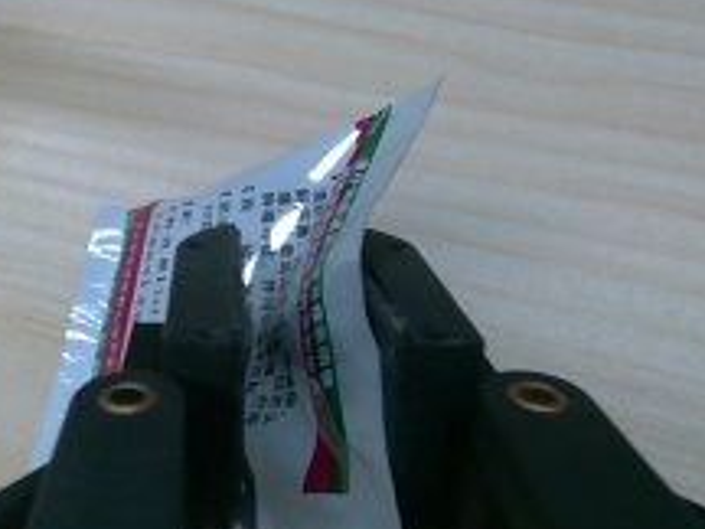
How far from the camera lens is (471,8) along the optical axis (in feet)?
0.57

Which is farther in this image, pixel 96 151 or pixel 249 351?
pixel 96 151

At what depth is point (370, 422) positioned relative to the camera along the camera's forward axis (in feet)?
0.27

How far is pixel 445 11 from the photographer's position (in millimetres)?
173

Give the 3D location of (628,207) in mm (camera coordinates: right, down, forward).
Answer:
(53, -11, 150)

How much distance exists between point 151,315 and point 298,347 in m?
0.03

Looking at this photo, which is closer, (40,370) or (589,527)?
(589,527)

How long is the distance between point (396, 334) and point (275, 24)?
0.389 feet

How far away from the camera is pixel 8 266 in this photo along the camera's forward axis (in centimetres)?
14.1

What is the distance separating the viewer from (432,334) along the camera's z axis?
7.5 centimetres

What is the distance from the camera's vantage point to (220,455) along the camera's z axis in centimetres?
7.5

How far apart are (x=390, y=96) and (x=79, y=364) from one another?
0.293 ft

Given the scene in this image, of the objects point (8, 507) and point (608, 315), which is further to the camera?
point (608, 315)

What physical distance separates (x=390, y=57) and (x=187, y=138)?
5.1 cm

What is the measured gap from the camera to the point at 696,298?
5.60 inches

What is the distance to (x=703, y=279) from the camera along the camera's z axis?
5.66 inches

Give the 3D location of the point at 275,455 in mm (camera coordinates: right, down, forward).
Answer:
(-10, 24, 91)

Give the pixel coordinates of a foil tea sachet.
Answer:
(256, 386)
